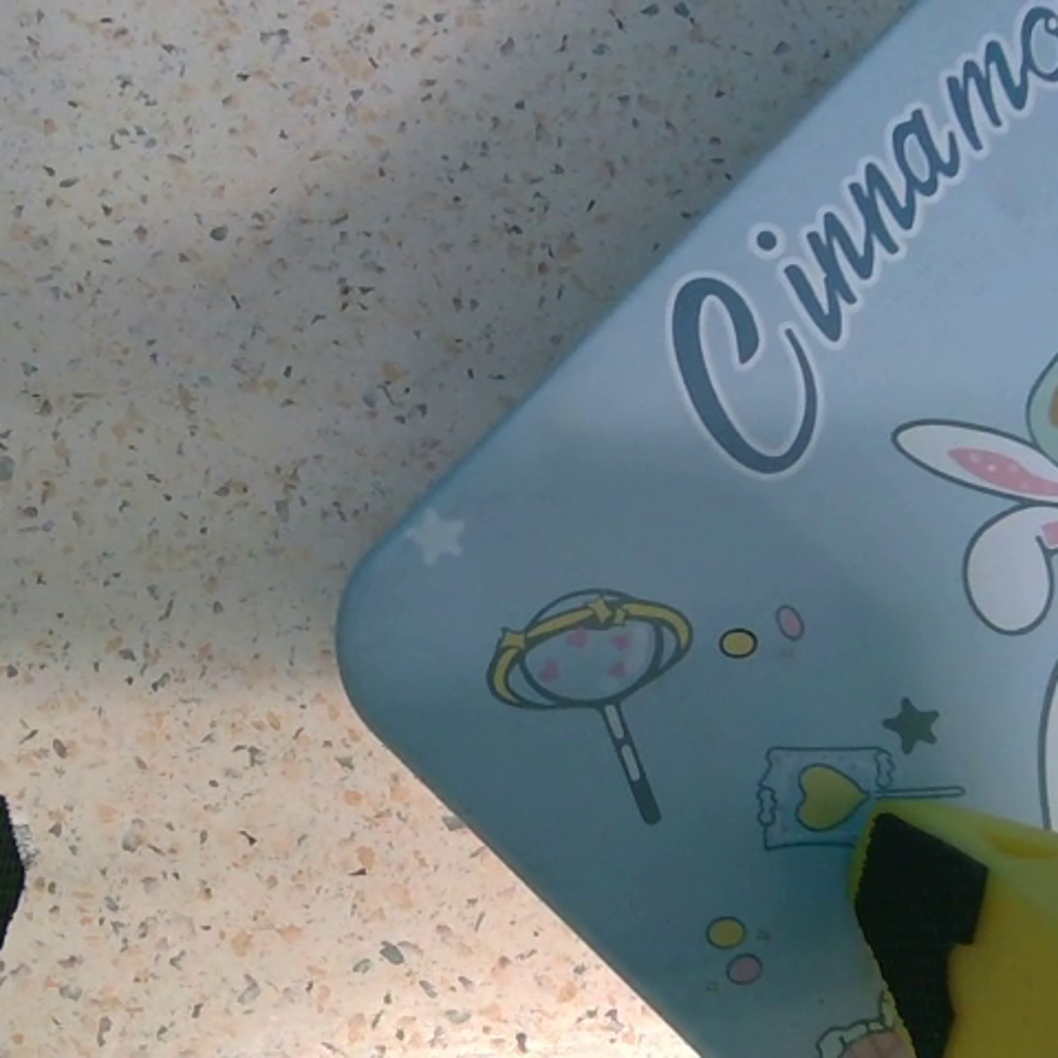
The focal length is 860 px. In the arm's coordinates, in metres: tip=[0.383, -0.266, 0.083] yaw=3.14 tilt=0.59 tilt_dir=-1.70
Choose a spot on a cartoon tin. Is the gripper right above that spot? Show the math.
Cartoon tin: at (750, 549)
Where the gripper would land: (399, 751)
Gap right in the picture ≈ 0.034 m
Gap up in the picture ≈ 0.032 m
Picture right, in the arm's axes = (cos(yaw), sin(yaw)) = (cos(3.14), sin(3.14)) = (-1.000, 0.002)
Picture up, in the arm's axes = (-sin(yaw), cos(yaw)) = (-0.002, -1.000)
Move = gap right * picture right + gap up * picture up = 0.034 * (-1.000, 0.002) + 0.032 * (-0.002, -1.000) = (-0.034, -0.032) m
Goal = tip + move = (0.383, -0.266) + (-0.034, -0.032) = (0.349, -0.298) m
Length of the move = sqrt((-0.034)^2 + (-0.032)^2) = 0.047 m
Lined up (within 0.02 m)? 0.047 >= 0.02, so no
